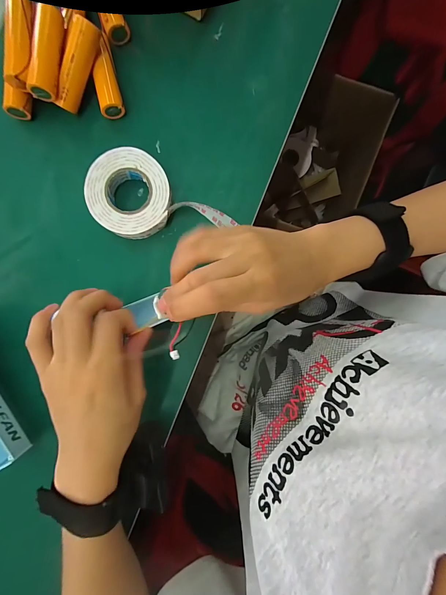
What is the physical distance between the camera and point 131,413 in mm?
209

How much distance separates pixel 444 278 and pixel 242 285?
209mm

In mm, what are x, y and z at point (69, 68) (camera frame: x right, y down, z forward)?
(-135, -201, 254)

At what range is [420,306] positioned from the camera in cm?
24.9

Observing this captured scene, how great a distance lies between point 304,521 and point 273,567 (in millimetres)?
35

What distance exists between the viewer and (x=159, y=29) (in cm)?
28.6

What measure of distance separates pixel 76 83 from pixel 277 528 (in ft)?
1.294

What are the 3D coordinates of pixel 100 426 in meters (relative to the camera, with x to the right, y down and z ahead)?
(-0.084, 0.088, 0.198)

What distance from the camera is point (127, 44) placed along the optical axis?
0.933 feet

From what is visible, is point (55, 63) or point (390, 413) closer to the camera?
point (390, 413)

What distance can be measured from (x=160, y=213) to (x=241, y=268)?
129mm

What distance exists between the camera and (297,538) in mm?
187

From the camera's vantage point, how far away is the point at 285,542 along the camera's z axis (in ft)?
0.619

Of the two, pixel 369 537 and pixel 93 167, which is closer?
pixel 369 537

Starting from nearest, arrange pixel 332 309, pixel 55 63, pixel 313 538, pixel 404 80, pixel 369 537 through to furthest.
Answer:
pixel 369 537, pixel 313 538, pixel 55 63, pixel 332 309, pixel 404 80

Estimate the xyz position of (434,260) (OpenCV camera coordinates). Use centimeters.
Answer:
(20.6, -3.6, 28.3)

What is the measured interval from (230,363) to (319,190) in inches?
21.60

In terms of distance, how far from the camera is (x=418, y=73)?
976mm

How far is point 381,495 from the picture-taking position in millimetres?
170

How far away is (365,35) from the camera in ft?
1.973

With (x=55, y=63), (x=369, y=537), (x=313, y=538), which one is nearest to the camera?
(x=369, y=537)

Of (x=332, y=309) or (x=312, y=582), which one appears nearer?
(x=312, y=582)

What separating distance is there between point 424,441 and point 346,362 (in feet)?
0.207
